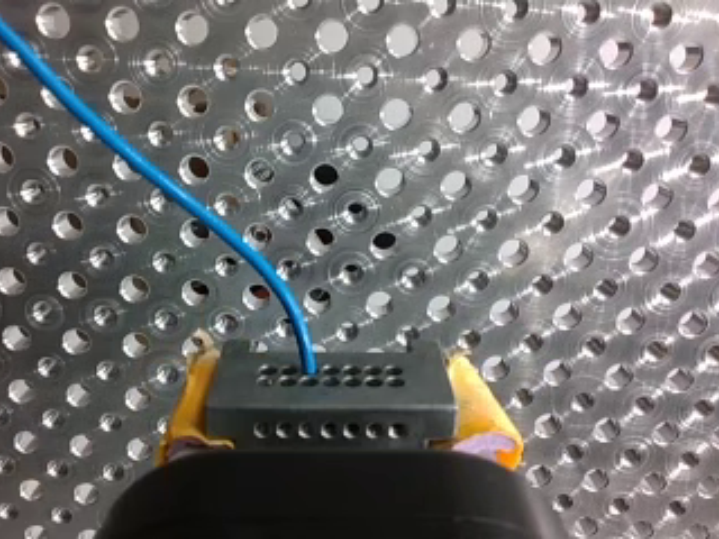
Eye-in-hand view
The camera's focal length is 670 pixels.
What's the z-distance of the connector at (331, 389) from the camera?
A) 0.080 metres
B) 0.173 metres
C) 0.118 metres
C
What's the distance from my viewpoint to pixel (619, 93)?
A) 0.202 metres
B) 0.715 metres
C) 1.346 metres
D) 0.380 metres
A
Which sits in front relative to the camera, pixel (461, 403) or pixel (461, 106)?
A) pixel (461, 106)
B) pixel (461, 403)
B
If you stretched a string from pixel (461, 106) straight to the connector at (331, 389), how long would it be?
A) 0.033 metres
B) 0.061 metres
C) 0.216 metres
D) 0.115 metres
D
is pixel (690, 111) further away than 0.12 metres from cam
A) No
B) Yes
B
0.3 metres: is pixel (68, 149) farther than that from the camera?
A) No
B) Yes
A
I want to know how far pixel (717, 234) is from the camera.
A) 0.215 metres
B) 0.149 metres
C) 0.312 metres
A
